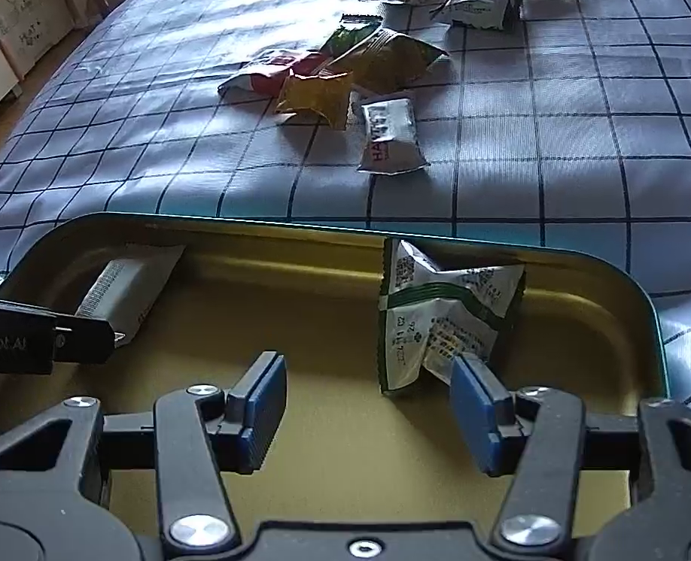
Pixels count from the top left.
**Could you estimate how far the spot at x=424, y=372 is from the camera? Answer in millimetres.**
226 mm

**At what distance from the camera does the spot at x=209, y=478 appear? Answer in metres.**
0.070 m

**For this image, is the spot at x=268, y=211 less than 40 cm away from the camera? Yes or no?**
Yes

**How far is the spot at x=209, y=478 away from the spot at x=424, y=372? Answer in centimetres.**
16.4 cm

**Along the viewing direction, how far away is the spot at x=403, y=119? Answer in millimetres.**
284 mm

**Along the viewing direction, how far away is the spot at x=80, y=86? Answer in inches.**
17.7 in

